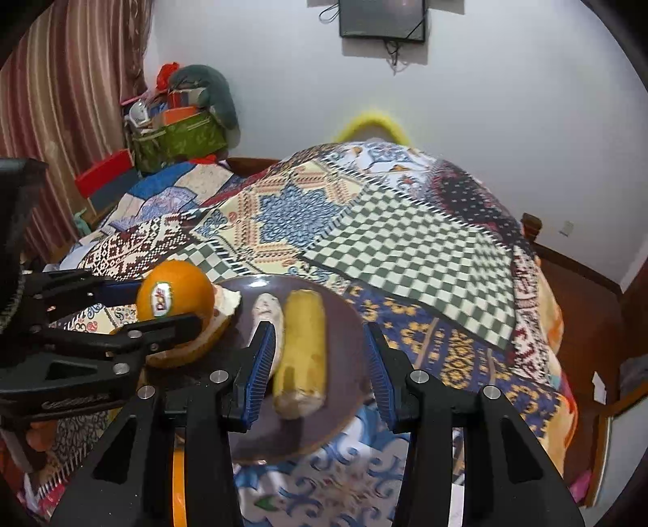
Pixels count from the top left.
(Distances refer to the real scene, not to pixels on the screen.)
the spot at column 487, row 185 / the spot at column 413, row 302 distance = 1235 mm.
the spot at column 251, row 249 / the spot at column 504, row 184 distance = 1334 mm.
the spot at column 271, row 170 / the spot at column 316, row 350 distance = 460 mm.
estimated depth of the spot at column 271, row 170 = 526 mm.
the spot at column 504, row 184 depth value = 989 mm.
the spot at column 487, row 185 distance from viewpoint = 1052 mm.
the spot at column 413, row 302-the spot at column 316, row 350 closer to camera = The spot at column 316, row 350.
depth reading for the spot at column 251, row 249 = 316 mm.
